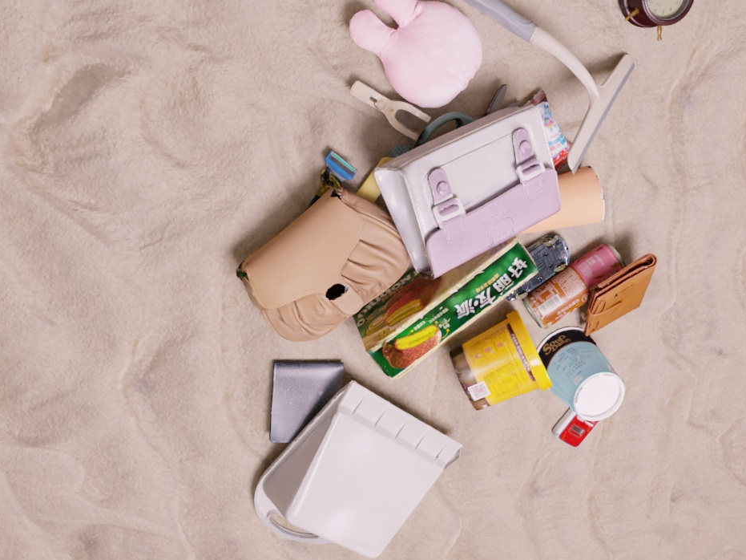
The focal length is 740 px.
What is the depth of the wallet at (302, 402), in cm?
102.1
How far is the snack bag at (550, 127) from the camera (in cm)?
96.5
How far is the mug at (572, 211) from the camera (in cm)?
98.2
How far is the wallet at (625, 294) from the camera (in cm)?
104.5
